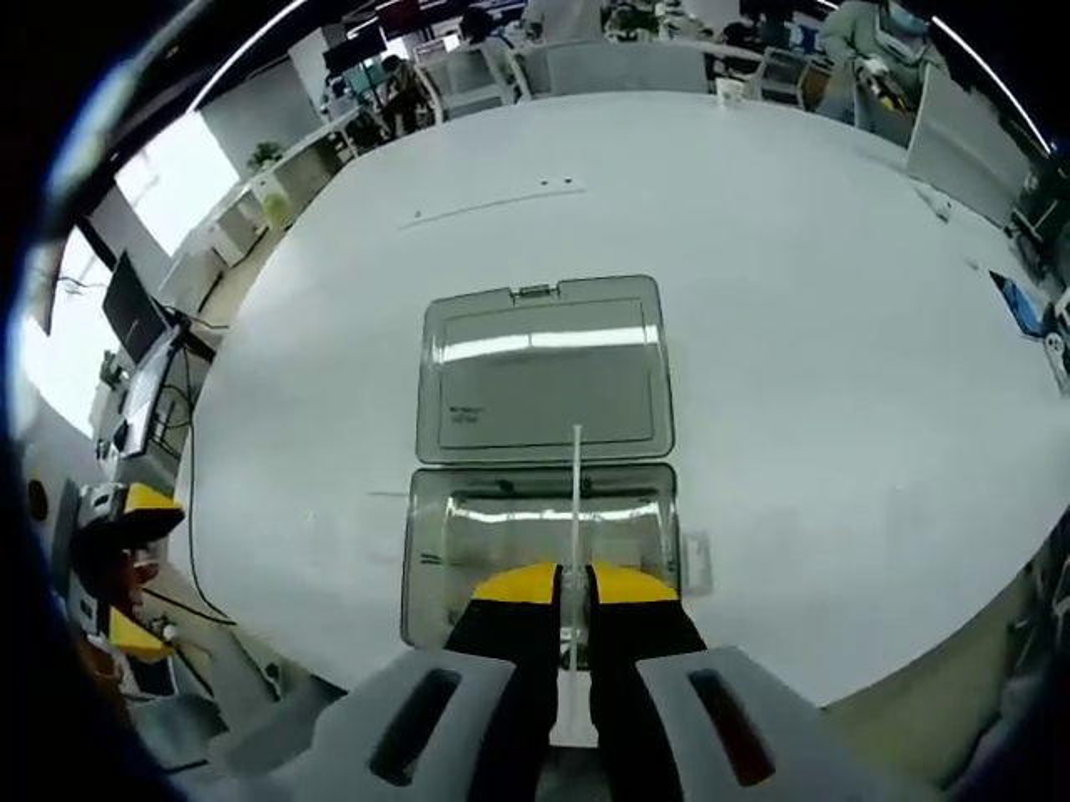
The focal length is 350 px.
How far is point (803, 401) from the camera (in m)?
0.236
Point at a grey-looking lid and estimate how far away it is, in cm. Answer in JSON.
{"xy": [525, 363], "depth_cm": 23.0}
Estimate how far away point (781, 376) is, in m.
0.249
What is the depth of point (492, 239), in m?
0.384
